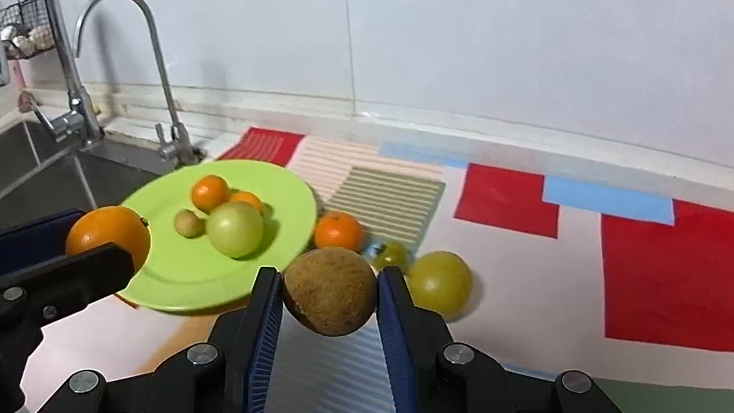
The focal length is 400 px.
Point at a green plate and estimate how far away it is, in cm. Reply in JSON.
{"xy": [183, 275], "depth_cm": 32.9}
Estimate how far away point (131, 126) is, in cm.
65.4
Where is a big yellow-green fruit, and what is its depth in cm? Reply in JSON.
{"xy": [440, 278], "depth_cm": 25.7}
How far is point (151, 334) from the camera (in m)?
0.277
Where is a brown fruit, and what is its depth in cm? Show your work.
Pixel: (328, 287)
Edge pixels: (283, 291), (376, 291)
Span in pixels = 376 - 283 = 93 px
Physical span ≈ 2.7 cm
Distance from the camera = focal length * physical span / span in pixels = 400 * 2.7 / 93 = 11.6 cm
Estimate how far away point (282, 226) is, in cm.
36.8
